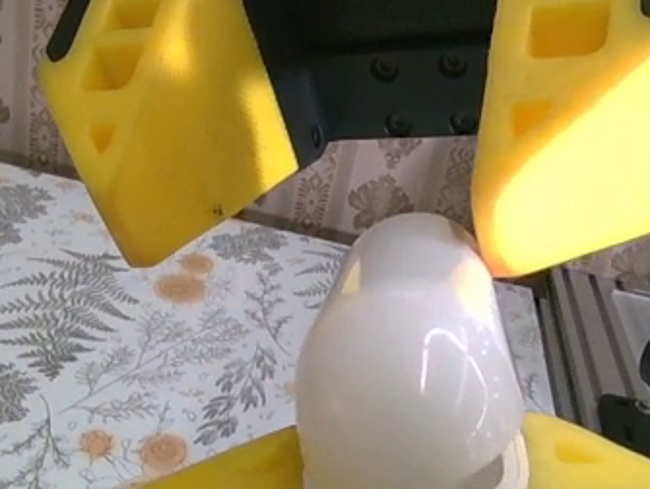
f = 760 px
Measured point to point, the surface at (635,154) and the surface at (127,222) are 7.2cm apart.
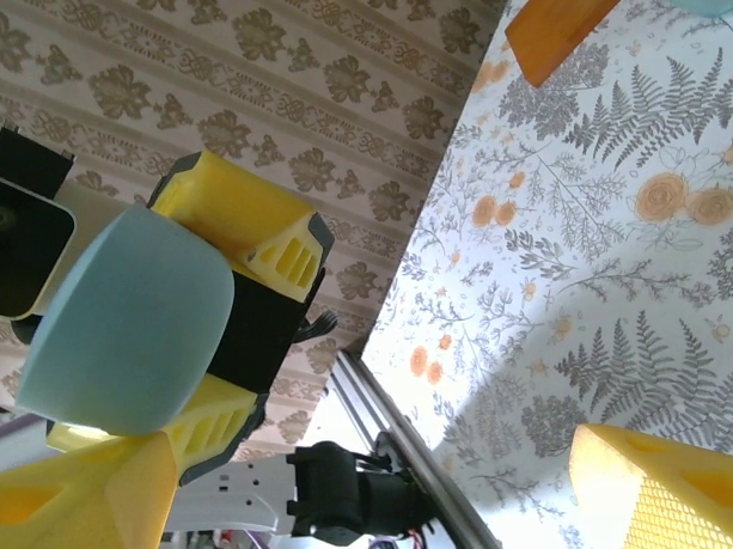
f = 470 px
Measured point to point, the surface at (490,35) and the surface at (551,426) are 61.8cm apart.
